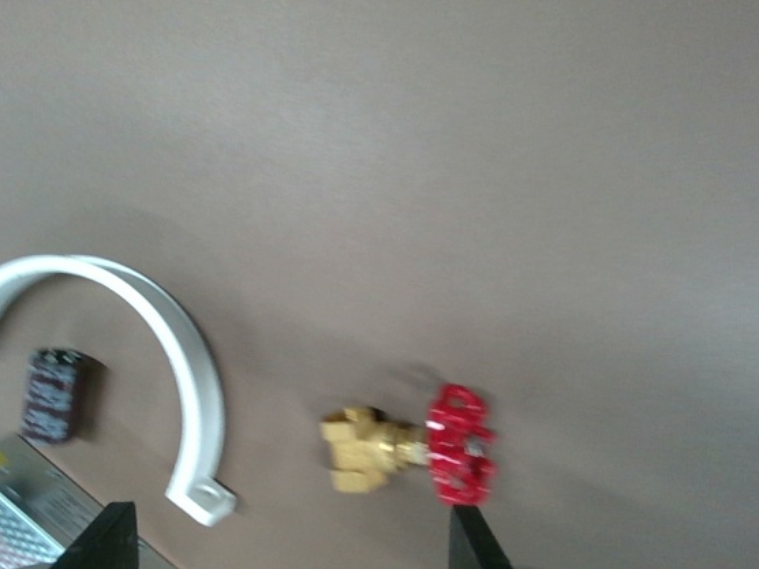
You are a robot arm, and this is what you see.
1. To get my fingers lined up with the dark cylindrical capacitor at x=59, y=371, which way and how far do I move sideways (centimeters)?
12.9 cm left
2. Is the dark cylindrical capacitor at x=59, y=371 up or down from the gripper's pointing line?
Up
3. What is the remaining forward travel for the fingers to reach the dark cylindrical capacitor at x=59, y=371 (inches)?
4.5 in
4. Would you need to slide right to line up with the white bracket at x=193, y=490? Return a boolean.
False
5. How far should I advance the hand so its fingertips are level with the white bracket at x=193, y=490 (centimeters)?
10.1 cm
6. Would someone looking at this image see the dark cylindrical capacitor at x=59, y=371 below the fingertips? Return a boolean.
False
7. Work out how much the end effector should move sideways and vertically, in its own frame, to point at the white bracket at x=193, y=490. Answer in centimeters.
5.7 cm left / 2.7 cm down
